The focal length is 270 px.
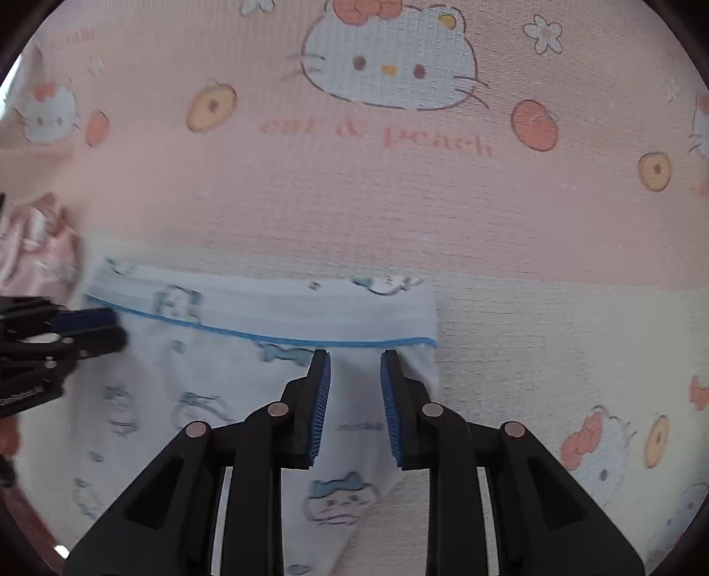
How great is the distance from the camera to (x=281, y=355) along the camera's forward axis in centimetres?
15.6

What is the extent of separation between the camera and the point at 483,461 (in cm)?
6.9

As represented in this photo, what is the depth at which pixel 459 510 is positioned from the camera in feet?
0.144

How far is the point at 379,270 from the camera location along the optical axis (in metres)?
0.189

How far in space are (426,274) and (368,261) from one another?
0.043 meters

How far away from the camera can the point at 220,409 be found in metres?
0.142

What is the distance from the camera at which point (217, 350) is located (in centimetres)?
15.6

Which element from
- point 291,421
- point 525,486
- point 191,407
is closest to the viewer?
point 525,486

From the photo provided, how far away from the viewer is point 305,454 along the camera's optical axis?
6.9 cm

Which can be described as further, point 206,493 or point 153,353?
point 153,353

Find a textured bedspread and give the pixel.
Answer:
(554, 337)

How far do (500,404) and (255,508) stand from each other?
169 mm

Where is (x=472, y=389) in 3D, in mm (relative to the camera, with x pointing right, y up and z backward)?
(80, -62, -161)

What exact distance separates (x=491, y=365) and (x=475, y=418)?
0.126ft

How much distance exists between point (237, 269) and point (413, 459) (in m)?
0.170

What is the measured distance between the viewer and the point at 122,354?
14.6cm

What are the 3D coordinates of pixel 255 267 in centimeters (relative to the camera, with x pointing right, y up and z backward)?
(-7.0, 2.1, -18.8)
